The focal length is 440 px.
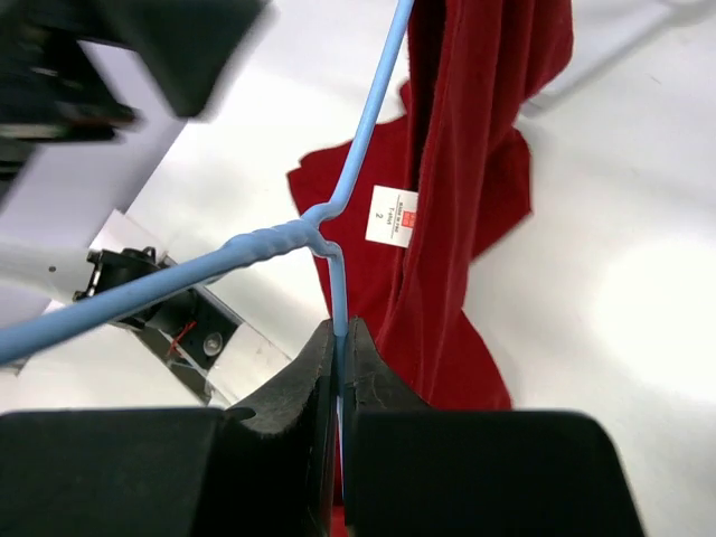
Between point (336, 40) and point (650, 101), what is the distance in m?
0.44

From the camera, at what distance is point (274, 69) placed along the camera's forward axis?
0.71 meters

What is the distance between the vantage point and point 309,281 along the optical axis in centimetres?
54.5

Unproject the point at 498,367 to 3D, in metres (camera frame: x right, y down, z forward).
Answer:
(0.131, 0.091, 0.419)

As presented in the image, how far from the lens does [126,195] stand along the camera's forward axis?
2.532ft

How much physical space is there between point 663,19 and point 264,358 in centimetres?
56.6

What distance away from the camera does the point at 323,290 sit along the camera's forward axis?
1.733 ft

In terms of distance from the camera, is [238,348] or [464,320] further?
[238,348]

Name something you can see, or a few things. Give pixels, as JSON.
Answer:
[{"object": "t-shirt", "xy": [470, 168]}]

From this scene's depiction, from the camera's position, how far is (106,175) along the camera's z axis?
736 millimetres

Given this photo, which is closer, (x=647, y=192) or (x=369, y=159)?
(x=647, y=192)

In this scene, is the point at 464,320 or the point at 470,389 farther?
the point at 464,320

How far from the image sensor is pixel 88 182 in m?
0.72

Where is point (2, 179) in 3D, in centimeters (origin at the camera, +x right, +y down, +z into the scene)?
(-18.8, -4.8, 23.0)

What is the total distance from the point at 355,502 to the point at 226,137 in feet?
2.45

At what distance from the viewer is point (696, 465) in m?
0.34

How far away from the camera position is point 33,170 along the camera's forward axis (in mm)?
656

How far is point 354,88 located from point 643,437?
532 millimetres
